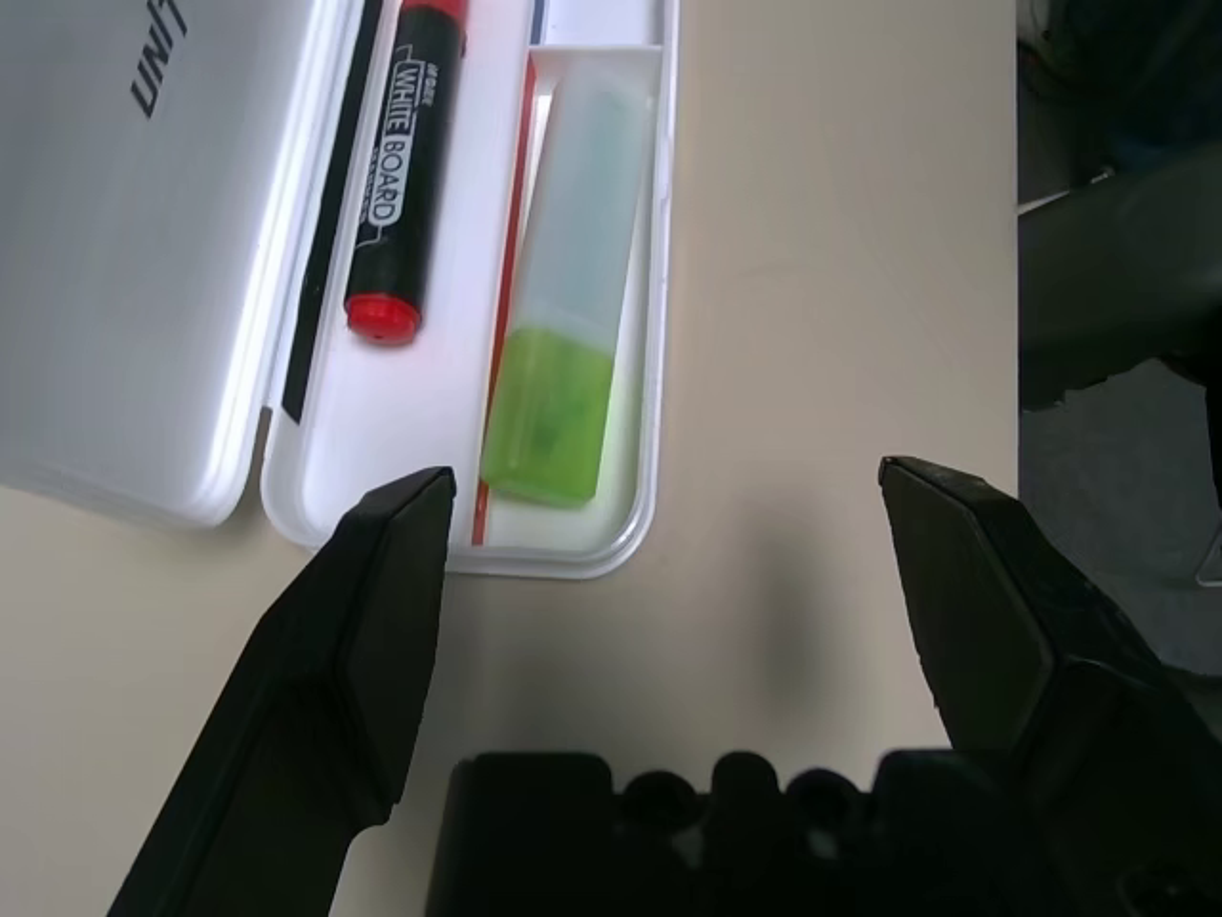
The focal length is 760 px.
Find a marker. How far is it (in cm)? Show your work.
Pixel: (388, 281)
Edges: (370, 164), (442, 174)
Size in pixels = √((442 − 370)² + (174 − 164)²) = 73 px
Real size ≈ 1.7 cm
Depth = focal length × real size / size in pixels = 760 × 1.7 / 73 = 17.7 cm
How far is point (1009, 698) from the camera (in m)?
0.084
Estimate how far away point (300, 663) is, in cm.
7.8
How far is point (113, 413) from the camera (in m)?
0.141
